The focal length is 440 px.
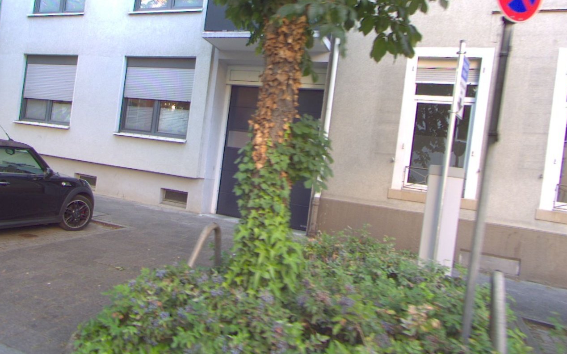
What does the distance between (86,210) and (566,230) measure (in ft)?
26.4

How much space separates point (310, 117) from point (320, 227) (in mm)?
5769

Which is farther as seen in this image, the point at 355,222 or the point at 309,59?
the point at 355,222

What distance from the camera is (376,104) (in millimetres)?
8846

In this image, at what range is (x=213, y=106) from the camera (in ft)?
33.0

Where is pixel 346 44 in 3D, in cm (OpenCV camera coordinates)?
(34, -70, 244)

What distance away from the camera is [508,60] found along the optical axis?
120 inches

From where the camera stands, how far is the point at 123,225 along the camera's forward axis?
26.3ft

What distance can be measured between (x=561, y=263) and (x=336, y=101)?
184 inches

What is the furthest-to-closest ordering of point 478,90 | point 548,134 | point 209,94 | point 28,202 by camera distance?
point 209,94 → point 478,90 → point 548,134 → point 28,202

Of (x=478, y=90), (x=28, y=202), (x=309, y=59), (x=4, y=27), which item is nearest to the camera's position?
(x=309, y=59)

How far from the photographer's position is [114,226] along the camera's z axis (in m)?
7.93

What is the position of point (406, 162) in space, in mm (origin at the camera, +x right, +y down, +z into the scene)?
(2330, -270, 8752)

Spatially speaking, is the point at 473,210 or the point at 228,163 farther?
the point at 228,163

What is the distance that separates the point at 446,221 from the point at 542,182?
3148 millimetres

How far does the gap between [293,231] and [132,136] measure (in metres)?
8.25

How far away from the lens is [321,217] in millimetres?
9023

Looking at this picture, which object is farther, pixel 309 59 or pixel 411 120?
pixel 411 120

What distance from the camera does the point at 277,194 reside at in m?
3.26

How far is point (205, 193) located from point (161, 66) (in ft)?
10.6

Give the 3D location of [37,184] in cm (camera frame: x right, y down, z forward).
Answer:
(-368, 11, 628)

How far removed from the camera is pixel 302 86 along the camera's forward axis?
331 cm

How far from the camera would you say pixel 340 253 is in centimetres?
594
